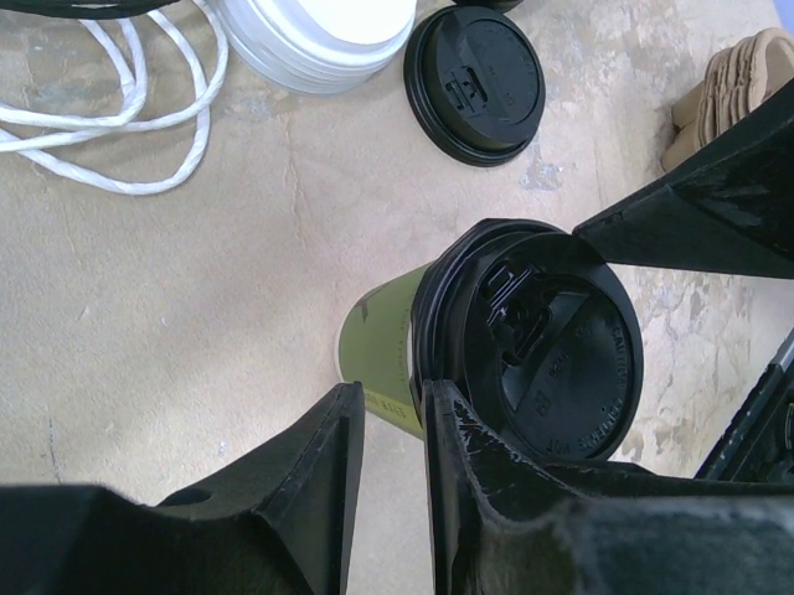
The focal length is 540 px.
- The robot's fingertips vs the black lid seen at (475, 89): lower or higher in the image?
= lower
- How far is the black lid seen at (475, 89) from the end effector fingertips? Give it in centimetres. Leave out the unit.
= 20.5
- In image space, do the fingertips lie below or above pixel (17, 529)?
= above
